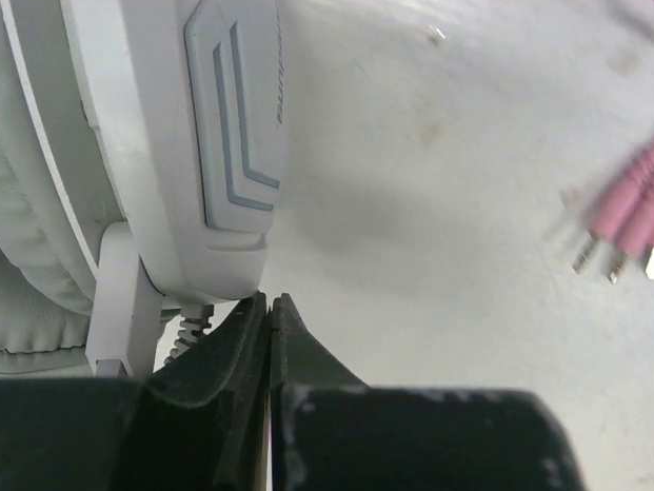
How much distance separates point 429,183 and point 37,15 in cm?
13.3

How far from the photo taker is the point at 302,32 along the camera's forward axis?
15.4cm

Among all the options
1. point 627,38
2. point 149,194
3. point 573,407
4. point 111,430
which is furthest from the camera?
point 573,407

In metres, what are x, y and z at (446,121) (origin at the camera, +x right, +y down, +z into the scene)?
(0.042, -0.044, 0.167)

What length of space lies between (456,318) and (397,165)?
0.073 metres

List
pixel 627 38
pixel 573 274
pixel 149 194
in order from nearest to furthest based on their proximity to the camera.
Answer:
pixel 149 194 < pixel 627 38 < pixel 573 274

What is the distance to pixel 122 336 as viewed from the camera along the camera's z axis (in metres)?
0.100

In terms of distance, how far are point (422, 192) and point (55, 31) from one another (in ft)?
0.426

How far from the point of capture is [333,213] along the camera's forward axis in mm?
182

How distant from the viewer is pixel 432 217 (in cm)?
18.2

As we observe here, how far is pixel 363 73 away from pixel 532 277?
0.106 m

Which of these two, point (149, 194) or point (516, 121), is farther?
point (516, 121)

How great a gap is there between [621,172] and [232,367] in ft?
0.525

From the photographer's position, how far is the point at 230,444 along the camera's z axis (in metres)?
0.069

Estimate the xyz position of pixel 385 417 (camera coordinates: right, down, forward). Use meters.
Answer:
(0.004, 0.012, 0.033)

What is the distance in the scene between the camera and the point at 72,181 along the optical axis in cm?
9.8

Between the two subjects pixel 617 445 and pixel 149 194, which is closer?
pixel 149 194

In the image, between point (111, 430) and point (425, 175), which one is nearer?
point (111, 430)

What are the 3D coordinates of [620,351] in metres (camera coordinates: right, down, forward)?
(0.125, 0.045, 0.205)

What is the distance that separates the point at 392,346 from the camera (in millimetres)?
207

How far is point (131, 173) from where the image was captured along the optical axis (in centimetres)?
8.7

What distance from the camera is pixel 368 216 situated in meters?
0.182

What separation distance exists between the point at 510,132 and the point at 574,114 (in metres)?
0.021
